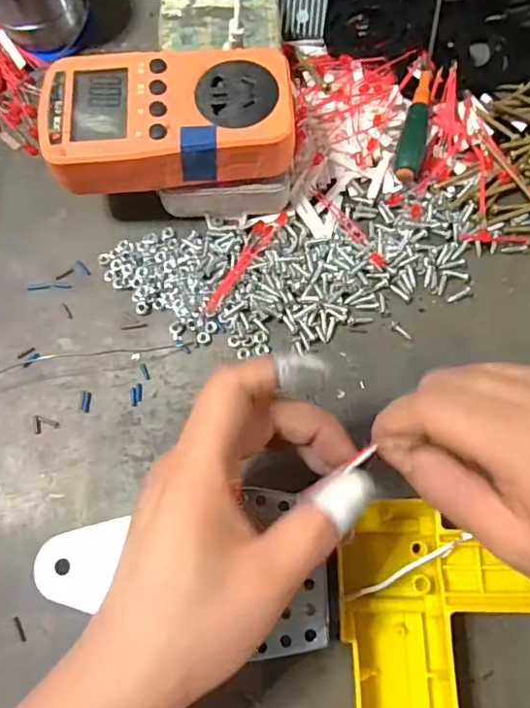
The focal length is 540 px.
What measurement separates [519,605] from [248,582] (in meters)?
0.138

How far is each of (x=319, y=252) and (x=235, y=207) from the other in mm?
55

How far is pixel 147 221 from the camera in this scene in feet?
1.055

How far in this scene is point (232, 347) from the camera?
298 mm

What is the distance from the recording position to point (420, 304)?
309 mm

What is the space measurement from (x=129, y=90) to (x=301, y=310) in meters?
0.145

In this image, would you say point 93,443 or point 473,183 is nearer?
point 93,443

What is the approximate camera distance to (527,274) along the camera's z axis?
12.41 inches

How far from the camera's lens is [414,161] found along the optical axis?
314mm

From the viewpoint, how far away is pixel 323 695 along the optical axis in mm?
255

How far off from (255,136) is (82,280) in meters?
0.128

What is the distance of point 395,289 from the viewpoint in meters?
0.309

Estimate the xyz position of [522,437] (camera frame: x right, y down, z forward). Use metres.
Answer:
(0.081, 0.026, 0.171)

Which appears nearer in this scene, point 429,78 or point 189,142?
point 189,142

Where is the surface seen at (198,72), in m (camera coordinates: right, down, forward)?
(-0.034, -0.145, 0.274)

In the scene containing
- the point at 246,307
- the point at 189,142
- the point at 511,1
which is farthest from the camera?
the point at 511,1

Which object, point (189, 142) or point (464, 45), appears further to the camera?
point (464, 45)

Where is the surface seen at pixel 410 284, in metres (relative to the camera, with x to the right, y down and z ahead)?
(0.083, -0.040, 0.310)

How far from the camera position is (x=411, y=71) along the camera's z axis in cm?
34.0

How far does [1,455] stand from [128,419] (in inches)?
2.68

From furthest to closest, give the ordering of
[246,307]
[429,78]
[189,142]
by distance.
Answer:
[429,78]
[246,307]
[189,142]

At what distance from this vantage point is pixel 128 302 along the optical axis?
30.6 centimetres

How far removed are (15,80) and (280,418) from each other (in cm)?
29.9
